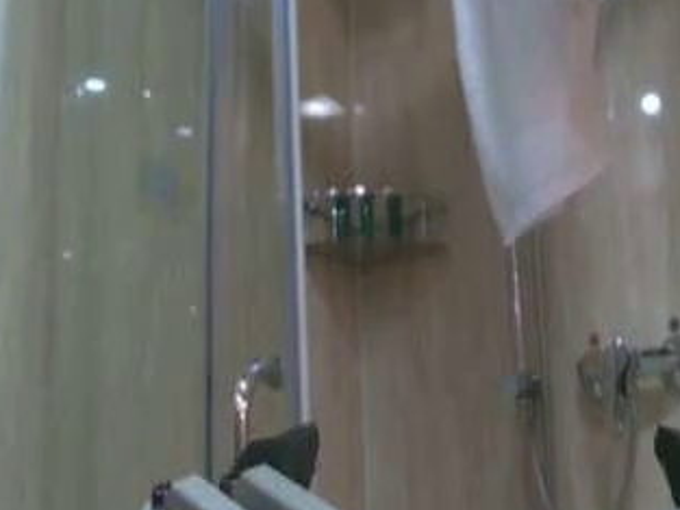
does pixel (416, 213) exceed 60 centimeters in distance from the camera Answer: Yes.
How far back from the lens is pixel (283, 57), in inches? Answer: Approximately 25.3 inches.
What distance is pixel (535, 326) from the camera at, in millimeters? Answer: Approximately 1275 millimeters.
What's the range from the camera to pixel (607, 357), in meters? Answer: Approximately 1.192 meters.
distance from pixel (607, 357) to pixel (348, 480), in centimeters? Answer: Approximately 53.3 centimeters.
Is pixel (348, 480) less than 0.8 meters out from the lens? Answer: No.
